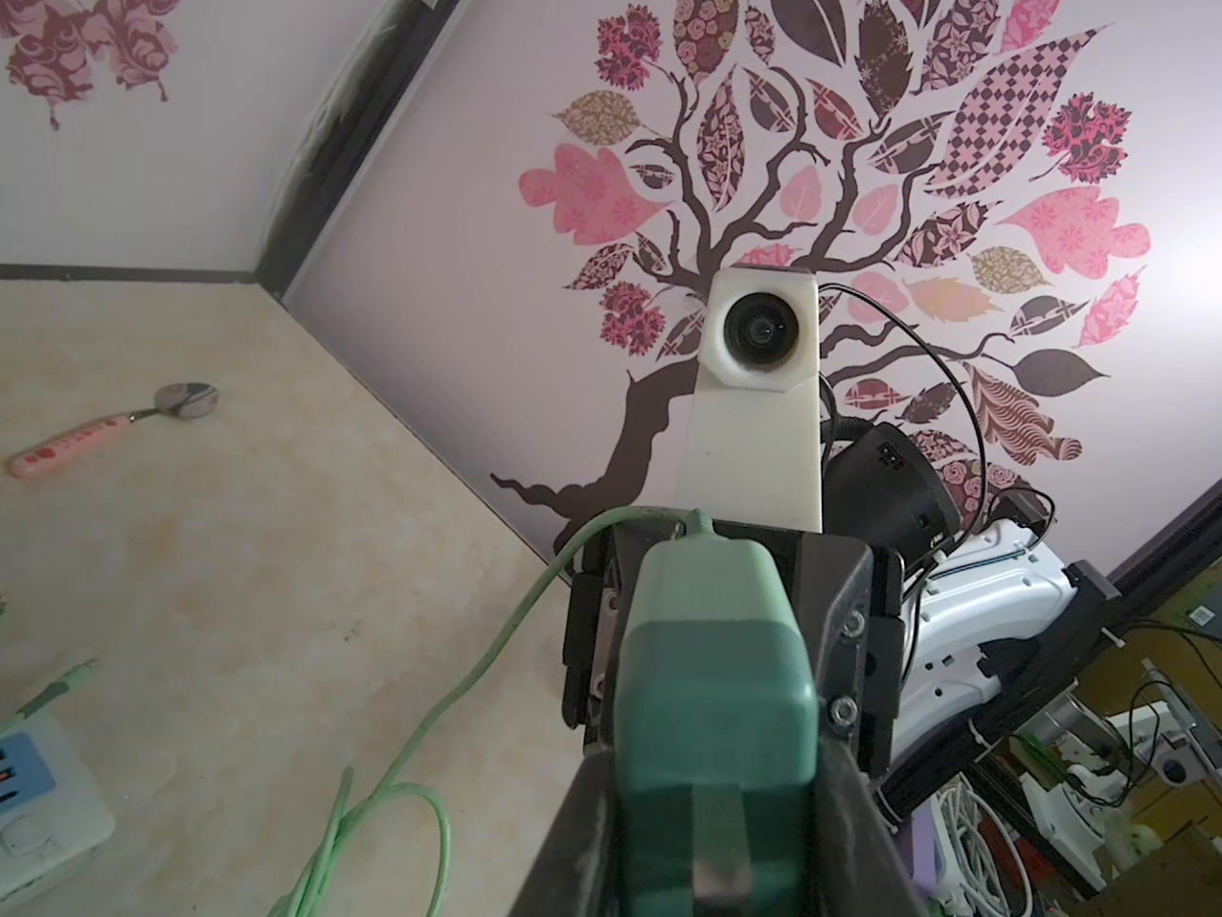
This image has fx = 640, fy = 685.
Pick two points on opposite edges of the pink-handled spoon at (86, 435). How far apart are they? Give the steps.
Actual span ≈ 16.9 cm
Opposite edges: (7, 464), (216, 389)
Span in pixels = √((216 - 7)² + (464 - 389)²) = 222 px
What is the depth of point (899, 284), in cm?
75.9
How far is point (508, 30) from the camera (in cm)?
78.5
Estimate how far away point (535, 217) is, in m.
0.82
